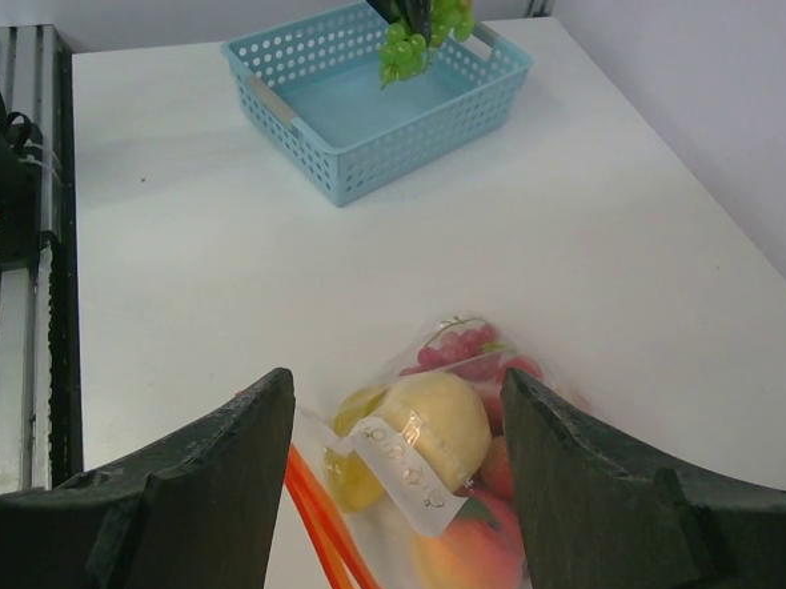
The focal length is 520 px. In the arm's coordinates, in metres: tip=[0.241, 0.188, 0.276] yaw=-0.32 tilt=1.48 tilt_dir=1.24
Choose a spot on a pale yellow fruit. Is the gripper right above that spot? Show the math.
Pale yellow fruit: at (433, 407)
Going straight down, the gripper lands at: (368, 551)
Gap right in the image ~ 0.035 m
Gap up in the image ~ 0.064 m
Image right, in the arm's axes = (cos(yaw), sin(yaw)) = (cos(-0.32), sin(-0.32)) = (0.949, -0.315)
Image up, in the arm's axes = (-sin(yaw), cos(yaw)) = (0.315, 0.949)
Move = gap right * image right + gap up * image up = 0.035 * (0.949, -0.315) + 0.064 * (0.315, 0.949) = (0.053, 0.050) m
New position = tip + move = (0.241, 0.188) + (0.053, 0.050) = (0.294, 0.238) m
Distance to move = sqrt(0.053**2 + 0.050**2) = 0.073 m
Lined up (within 0.02 m)? 0.073 >= 0.02, so no
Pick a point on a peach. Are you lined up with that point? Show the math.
Peach: at (469, 567)
Going straight down, the gripper lands at: (368, 551)
Gap right in the image ~ 0.059 m
Gap up in the image ~ -0.020 m
Image right, in the arm's axes = (cos(yaw), sin(yaw)) = (cos(-0.32), sin(-0.32)) = (0.949, -0.315)
Image up, in the arm's axes = (-sin(yaw), cos(yaw)) = (0.315, 0.949)
Move = gap right * image right + gap up * image up = 0.059 * (0.949, -0.315) + (-0.020) * (0.315, 0.949) = (0.050, -0.038) m
New position = tip + move = (0.241, 0.188) + (0.050, -0.038) = (0.291, 0.150) m
Distance to move = sqrt(0.050**2 + (-0.038)**2) = 0.063 m
Lined up (within 0.02 m)? 0.063 >= 0.02, so no
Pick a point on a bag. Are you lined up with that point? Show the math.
Bag: at (401, 489)
Going straight down, the gripper lands at: (368, 551)
Gap right in the image ~ 0.015 m
Gap up in the image ~ 0.015 m
Image right, in the arm's axes = (cos(yaw), sin(yaw)) = (cos(-0.32), sin(-0.32)) = (0.949, -0.315)
Image up, in the arm's axes = (-sin(yaw), cos(yaw)) = (0.315, 0.949)
Move = gap right * image right + gap up * image up = 0.015 * (0.949, -0.315) + 0.015 * (0.315, 0.949) = (0.019, 0.010) m
New position = tip + move = (0.241, 0.188) + (0.019, 0.010) = (0.260, 0.198) m
Distance to move = sqrt(0.019**2 + 0.010**2) = 0.021 m
Lined up (within 0.02 m)? 0.021 >= 0.02, so no
